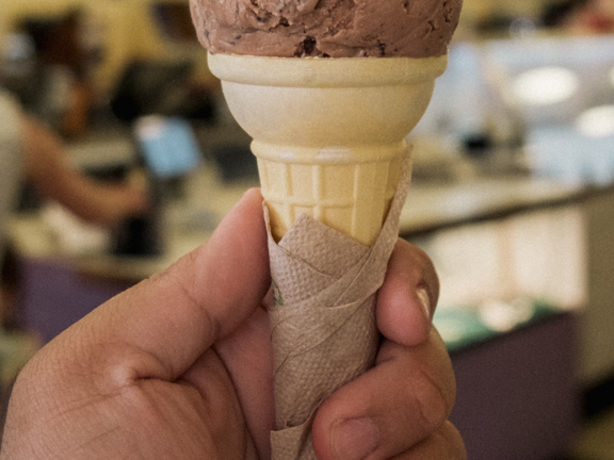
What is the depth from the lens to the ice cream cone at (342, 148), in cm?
78.9
